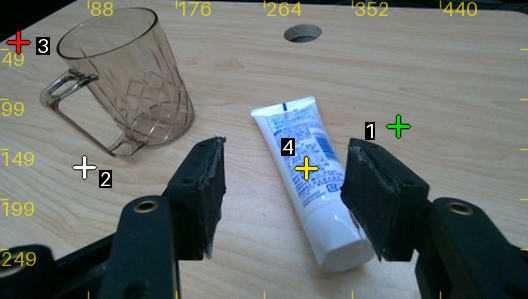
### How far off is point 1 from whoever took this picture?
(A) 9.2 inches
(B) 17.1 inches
A

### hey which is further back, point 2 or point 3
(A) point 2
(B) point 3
B

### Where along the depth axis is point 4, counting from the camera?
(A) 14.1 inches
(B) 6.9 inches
B

